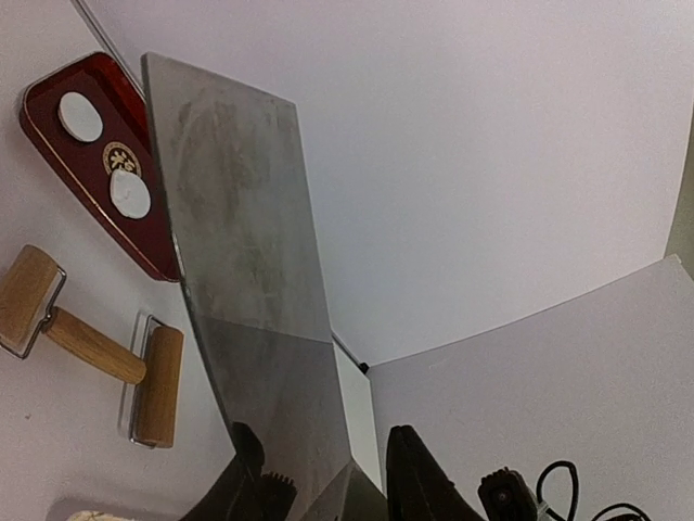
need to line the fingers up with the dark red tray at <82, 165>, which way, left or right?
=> Left
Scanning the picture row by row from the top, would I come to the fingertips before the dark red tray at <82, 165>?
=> No
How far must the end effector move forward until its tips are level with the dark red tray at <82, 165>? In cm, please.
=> 22.1 cm
